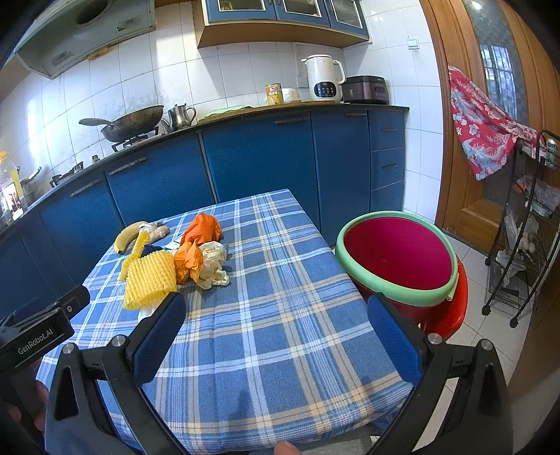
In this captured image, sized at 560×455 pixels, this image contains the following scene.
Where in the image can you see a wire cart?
(525, 228)

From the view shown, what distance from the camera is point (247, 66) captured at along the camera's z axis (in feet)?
3.37

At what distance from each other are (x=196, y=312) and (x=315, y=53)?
66.88 inches

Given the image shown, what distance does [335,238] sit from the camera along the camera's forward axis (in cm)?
118.5

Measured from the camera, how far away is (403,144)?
116.1 centimetres

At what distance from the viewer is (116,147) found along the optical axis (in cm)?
73.5

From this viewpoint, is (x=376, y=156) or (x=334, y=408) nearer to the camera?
(x=334, y=408)

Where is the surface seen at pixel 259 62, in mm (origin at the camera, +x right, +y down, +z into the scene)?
(-120, -1068, 1041)

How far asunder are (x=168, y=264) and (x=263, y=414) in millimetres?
215

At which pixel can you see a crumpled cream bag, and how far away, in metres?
(214, 263), 0.296 metres

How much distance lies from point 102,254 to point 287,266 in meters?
0.79

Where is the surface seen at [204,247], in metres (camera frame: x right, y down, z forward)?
(-0.106, 0.023, 0.296)

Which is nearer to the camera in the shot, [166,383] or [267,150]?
[166,383]

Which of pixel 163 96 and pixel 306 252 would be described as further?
pixel 163 96

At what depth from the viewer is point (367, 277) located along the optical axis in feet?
0.92

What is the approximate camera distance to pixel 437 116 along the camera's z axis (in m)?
0.87

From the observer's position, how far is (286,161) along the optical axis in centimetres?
86.4

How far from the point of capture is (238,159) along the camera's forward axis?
0.77 m

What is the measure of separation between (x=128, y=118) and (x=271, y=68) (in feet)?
3.09
